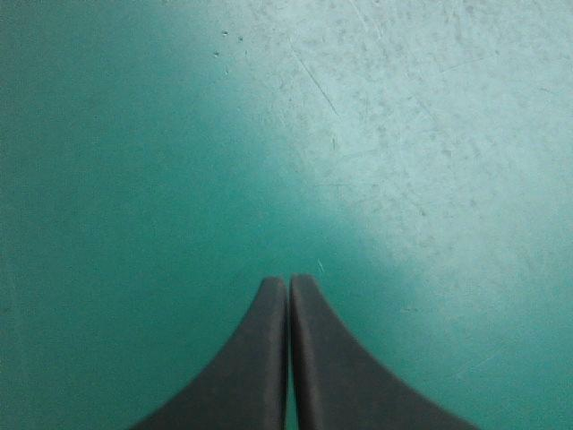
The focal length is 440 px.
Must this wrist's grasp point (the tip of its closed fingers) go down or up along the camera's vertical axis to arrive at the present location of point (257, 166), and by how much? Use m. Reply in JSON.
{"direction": "up", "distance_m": 0.047}

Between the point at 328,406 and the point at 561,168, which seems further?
the point at 561,168

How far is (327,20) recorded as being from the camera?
0.25 meters

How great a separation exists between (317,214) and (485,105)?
0.347 feet

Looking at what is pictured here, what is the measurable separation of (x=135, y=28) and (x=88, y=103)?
2.12 inches

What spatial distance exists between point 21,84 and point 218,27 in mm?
129

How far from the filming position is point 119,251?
26.1 cm

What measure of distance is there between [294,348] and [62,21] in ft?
0.87

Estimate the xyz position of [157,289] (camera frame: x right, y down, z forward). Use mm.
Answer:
(-72, 56, 256)

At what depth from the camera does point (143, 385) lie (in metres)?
0.25

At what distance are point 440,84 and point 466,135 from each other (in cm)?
3.1

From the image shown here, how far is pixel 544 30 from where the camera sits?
0.766ft

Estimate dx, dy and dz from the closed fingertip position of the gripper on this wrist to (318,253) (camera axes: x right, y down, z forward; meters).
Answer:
(0.018, 0.002, 0.123)

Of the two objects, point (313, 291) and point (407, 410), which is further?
point (313, 291)

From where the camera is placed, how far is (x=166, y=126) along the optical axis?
26.2cm

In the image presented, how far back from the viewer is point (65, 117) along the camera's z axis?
27.2 centimetres

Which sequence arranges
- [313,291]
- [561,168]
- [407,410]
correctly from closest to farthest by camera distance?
[407,410] → [313,291] → [561,168]

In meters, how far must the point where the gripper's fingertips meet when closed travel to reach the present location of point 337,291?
0.12

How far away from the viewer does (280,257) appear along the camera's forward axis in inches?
9.69

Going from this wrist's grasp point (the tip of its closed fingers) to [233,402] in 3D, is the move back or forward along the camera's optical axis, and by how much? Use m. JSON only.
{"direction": "back", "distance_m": 0.055}

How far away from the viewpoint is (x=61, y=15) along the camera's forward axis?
27.7 cm

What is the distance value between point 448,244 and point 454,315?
0.04 metres

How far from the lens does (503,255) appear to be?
0.751ft

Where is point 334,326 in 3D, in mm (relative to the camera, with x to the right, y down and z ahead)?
(10, 27, 89)

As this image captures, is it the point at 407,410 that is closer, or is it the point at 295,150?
the point at 407,410

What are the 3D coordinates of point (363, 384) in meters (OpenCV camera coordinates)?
(0.012, 0.030, 0.069)

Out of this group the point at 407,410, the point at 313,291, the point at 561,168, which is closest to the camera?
the point at 407,410
